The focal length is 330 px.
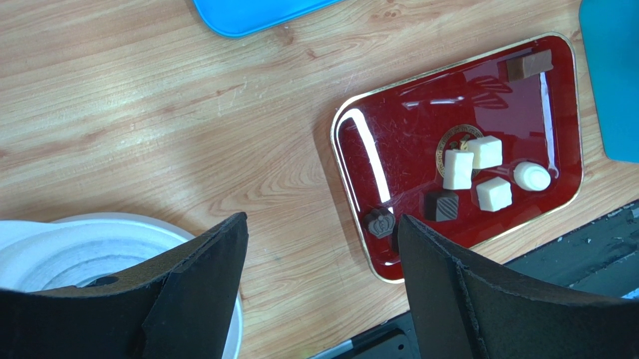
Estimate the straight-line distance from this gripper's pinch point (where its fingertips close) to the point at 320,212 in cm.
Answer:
12.9

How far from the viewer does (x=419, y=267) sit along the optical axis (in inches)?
4.53

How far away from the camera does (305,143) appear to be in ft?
0.863

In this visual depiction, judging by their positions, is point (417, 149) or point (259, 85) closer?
point (259, 85)

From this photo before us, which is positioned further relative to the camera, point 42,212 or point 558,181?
point 558,181

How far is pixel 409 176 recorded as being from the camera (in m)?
0.291

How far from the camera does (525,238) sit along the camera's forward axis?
1.132ft

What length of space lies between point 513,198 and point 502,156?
0.046m

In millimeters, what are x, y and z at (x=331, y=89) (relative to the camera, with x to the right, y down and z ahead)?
(6, -75, 260)

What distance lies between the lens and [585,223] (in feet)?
1.193

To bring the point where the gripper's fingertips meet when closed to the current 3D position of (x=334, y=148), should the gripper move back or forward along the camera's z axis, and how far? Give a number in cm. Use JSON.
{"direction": "forward", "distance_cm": 10.1}

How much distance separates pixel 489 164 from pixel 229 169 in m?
0.227

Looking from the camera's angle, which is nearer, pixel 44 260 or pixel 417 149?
pixel 44 260

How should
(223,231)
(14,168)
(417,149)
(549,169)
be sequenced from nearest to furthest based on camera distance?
(223,231)
(14,168)
(417,149)
(549,169)

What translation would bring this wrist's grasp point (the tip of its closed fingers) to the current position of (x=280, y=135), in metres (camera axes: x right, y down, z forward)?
(-0.033, -0.056, 0.108)

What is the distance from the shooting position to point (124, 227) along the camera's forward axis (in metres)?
0.224

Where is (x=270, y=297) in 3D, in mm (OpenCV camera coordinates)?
(-47, 101, 282)

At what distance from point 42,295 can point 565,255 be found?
453 millimetres

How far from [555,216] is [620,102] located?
12.6 cm

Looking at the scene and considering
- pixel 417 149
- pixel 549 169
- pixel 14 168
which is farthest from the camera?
pixel 549 169

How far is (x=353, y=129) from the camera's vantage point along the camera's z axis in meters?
0.268

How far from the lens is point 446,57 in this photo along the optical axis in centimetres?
28.0

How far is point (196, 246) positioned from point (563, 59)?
346mm

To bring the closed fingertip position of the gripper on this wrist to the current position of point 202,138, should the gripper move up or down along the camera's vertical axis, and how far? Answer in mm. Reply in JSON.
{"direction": "up", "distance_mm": 52}

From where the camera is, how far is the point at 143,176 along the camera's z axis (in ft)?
0.777

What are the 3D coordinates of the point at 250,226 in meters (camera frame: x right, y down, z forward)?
(-0.060, 0.036, 0.265)

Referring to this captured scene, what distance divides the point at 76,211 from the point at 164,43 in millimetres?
136
